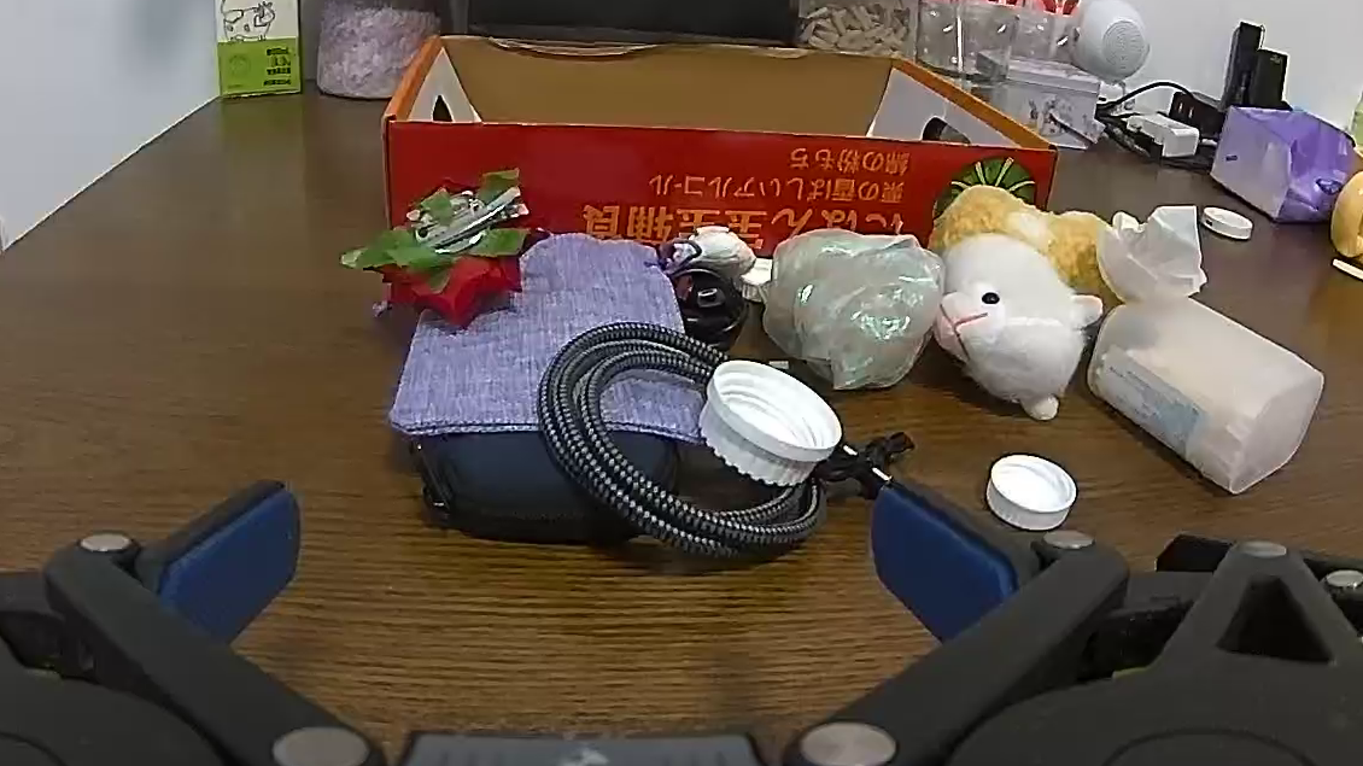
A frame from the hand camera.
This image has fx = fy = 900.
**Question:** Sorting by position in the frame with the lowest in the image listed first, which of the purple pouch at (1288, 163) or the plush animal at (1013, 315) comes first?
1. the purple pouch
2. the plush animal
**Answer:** 2.

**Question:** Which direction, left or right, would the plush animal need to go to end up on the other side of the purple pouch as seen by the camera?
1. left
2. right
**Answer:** 2.

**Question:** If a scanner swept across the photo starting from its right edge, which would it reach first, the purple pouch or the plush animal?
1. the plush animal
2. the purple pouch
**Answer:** 2.

